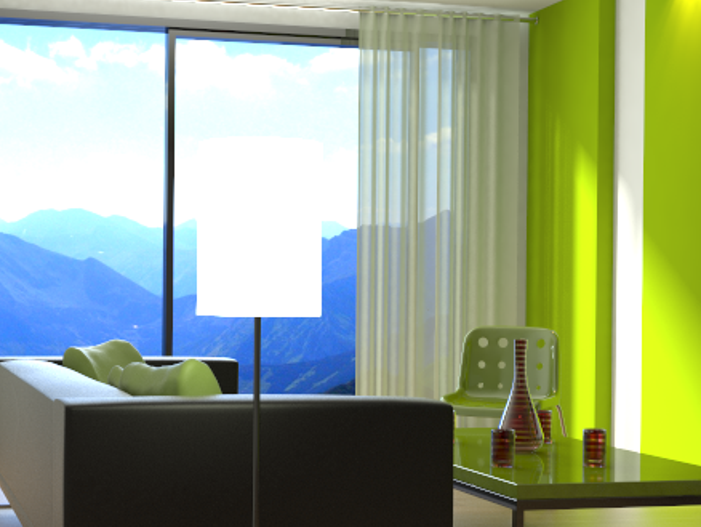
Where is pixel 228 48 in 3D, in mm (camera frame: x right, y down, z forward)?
(-1257, -2193, 14524)

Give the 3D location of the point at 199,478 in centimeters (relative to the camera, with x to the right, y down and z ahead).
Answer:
(-37, 53, 346)

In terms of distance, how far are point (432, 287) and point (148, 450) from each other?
5198mm

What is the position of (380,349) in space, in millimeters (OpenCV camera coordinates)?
(172, 511, 8405)

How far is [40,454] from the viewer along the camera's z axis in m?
3.92

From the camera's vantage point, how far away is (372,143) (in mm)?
8408

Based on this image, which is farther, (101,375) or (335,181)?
(335,181)

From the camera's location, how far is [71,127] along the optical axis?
46.4ft

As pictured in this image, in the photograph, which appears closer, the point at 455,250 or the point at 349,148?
the point at 455,250

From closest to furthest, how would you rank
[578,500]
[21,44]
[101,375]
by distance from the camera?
[578,500] → [101,375] → [21,44]

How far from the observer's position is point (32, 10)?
7919 mm

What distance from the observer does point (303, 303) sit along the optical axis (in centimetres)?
317

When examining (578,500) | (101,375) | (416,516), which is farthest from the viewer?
(101,375)

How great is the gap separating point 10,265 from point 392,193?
6521mm

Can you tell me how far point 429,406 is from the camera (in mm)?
3665

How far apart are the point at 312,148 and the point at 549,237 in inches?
217

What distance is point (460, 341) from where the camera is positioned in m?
8.56

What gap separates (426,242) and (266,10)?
1666 mm

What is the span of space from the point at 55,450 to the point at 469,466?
1552 mm

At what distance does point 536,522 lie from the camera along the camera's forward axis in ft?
18.6

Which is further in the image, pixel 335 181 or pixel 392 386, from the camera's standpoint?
pixel 335 181

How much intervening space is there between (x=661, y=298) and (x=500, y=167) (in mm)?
1664

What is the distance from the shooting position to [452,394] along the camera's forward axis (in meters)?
6.51
